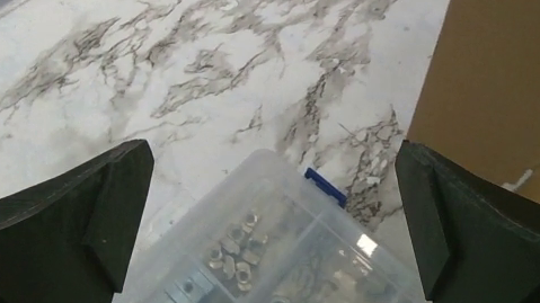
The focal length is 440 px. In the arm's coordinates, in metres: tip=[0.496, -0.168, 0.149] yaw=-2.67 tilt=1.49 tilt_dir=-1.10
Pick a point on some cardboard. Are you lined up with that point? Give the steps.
Cardboard: at (539, 78)
Going straight down, the gripper lands at: (288, 256)
Error right in the picture ≈ 0.098 m
Error up in the picture ≈ 0.029 m
Picture right, in the arm's axes = (cos(yaw), sin(yaw)) = (cos(-2.67), sin(-2.67)) = (-0.891, -0.454)
Picture up, in the arm's axes = (-sin(yaw), cos(yaw)) = (0.454, -0.891)
Move = error right × picture right + error up × picture up = 0.098 × (-0.891, -0.454) + 0.029 × (0.454, -0.891) = (-0.074, -0.070) m
New position = tip + move = (0.496, -0.168) + (-0.074, -0.070) = (0.422, -0.238) m
Distance to move = √((-0.074)² + (-0.070)²) = 0.102 m
Lined up (within 0.02 m)? 0.102 ≥ 0.02, so no
